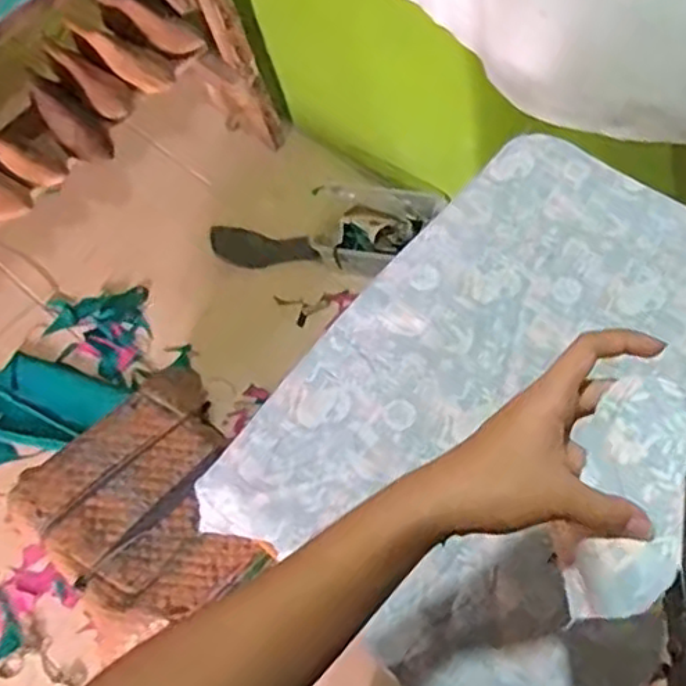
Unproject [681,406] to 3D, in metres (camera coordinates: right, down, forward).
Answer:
(0.178, 0.034, 0.385)

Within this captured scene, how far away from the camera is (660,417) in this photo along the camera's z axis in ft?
1.261

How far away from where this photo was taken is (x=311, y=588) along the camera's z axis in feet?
1.229

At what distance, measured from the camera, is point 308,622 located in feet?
1.234

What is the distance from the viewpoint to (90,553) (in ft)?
3.791

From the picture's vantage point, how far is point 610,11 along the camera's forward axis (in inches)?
29.84

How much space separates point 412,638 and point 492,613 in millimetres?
62

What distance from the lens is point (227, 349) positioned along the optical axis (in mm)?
1560

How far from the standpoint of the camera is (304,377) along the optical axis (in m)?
0.692

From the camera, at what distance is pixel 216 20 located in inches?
59.32

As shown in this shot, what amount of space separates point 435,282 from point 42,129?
3.713 ft

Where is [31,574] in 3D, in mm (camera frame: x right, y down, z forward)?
(-518, 402, 1470)

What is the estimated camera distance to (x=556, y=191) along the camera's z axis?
73.6cm

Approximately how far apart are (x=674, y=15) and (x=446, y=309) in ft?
1.189

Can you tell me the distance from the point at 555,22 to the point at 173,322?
3.378ft

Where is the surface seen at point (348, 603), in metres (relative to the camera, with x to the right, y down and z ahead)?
(0.006, 0.125, 0.379)
